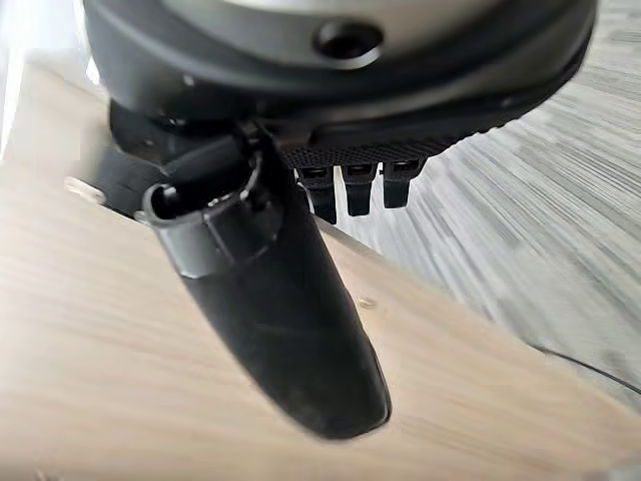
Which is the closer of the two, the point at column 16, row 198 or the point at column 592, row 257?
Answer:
the point at column 16, row 198
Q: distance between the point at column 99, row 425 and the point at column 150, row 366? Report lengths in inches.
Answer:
around 2.3 inches
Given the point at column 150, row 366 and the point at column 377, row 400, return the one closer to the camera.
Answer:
the point at column 377, row 400
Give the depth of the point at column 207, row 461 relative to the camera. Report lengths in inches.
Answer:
around 8.3 inches
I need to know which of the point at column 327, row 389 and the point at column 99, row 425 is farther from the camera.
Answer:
the point at column 99, row 425
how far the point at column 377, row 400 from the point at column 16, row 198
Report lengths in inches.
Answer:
around 5.8 inches
